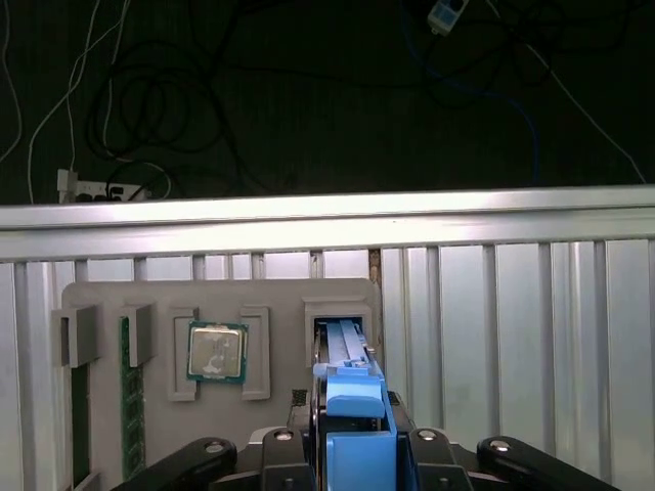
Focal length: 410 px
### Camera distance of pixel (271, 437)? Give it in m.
approx. 0.11 m

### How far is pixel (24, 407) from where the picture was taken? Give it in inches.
approx. 11 in

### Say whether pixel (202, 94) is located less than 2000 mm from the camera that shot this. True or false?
true

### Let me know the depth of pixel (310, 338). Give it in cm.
approx. 23 cm

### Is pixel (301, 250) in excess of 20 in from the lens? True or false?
false

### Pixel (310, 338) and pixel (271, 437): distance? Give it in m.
approx. 0.13 m

